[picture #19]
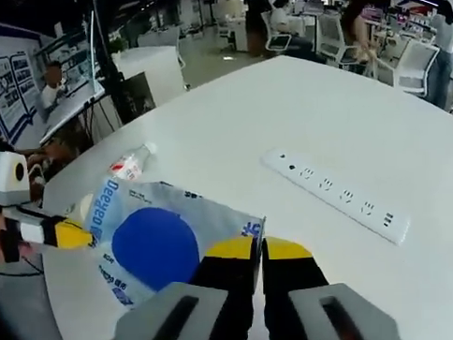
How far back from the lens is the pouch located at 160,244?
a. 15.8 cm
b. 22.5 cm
a
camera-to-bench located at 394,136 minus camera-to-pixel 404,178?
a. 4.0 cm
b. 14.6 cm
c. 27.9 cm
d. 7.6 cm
d
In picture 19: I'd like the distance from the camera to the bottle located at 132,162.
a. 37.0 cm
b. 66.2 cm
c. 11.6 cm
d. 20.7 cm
a
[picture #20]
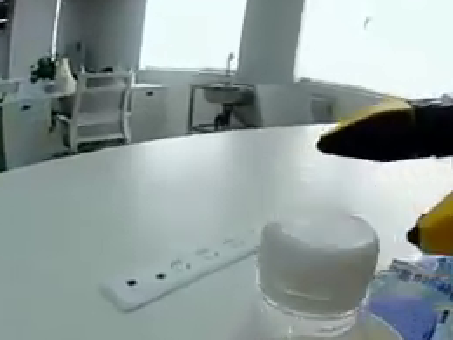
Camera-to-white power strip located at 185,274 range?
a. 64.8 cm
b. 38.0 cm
b
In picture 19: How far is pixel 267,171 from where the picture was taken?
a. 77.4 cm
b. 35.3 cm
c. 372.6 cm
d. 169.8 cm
b
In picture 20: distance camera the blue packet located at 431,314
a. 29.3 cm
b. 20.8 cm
a
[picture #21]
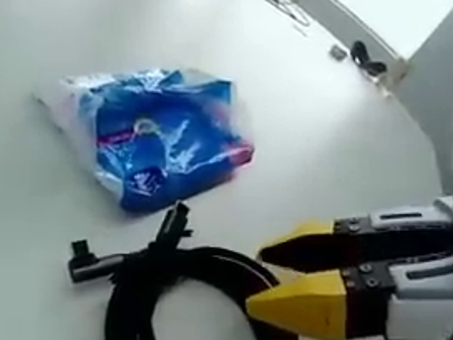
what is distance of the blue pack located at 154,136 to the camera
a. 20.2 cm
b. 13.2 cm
a
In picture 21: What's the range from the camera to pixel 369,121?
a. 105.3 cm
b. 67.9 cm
b
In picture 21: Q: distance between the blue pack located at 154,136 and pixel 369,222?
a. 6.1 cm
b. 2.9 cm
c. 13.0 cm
c
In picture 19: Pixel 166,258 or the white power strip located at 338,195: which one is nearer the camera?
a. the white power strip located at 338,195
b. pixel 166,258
b
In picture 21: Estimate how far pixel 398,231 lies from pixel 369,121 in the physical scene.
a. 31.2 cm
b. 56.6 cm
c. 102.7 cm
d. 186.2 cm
b
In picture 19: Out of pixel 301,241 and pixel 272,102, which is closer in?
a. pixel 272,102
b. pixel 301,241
b
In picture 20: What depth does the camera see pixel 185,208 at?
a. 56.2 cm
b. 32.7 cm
a
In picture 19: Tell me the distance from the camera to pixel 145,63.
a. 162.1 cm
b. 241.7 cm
a
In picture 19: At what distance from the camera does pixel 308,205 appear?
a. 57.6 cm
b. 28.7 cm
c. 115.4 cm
b
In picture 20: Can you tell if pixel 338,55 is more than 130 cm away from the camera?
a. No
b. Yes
b
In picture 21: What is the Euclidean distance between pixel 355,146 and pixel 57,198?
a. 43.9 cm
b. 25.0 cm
a
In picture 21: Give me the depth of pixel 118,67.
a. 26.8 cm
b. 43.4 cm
a
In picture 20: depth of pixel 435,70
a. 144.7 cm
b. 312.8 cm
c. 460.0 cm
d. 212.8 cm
d
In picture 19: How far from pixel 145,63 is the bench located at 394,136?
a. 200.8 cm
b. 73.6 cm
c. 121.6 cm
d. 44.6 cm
a
